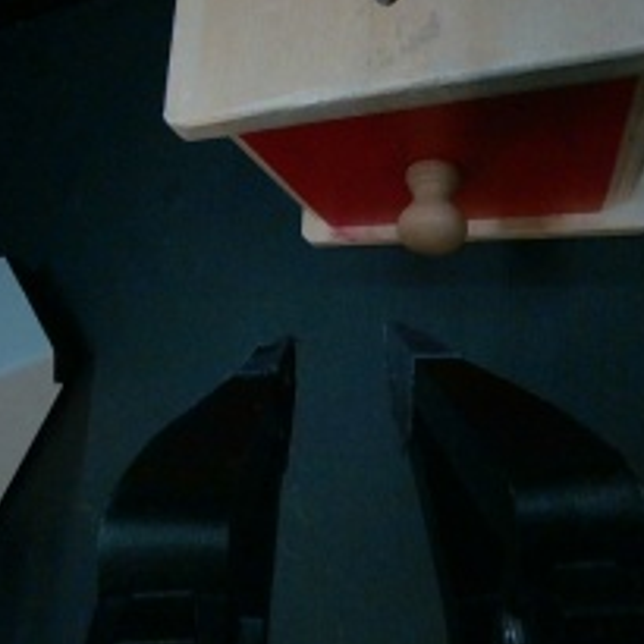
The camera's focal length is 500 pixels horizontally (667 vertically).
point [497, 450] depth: 8 centimetres
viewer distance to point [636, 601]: 7 centimetres
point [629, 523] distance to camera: 7 centimetres
